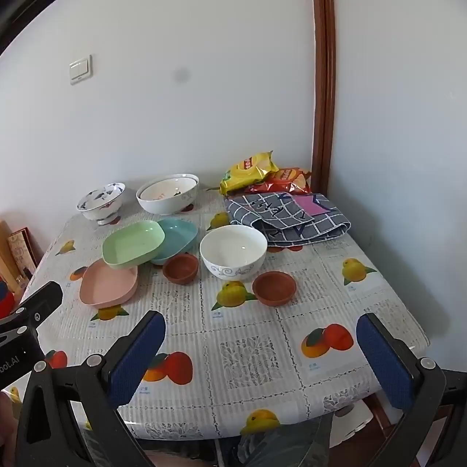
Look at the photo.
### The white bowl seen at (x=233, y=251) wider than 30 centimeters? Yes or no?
no

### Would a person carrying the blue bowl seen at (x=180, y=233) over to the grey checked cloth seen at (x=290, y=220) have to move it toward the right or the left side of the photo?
right

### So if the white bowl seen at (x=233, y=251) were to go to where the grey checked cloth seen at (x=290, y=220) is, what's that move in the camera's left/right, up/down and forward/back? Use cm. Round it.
right: 12 centimeters; up: 7 centimeters; forward: 8 centimeters

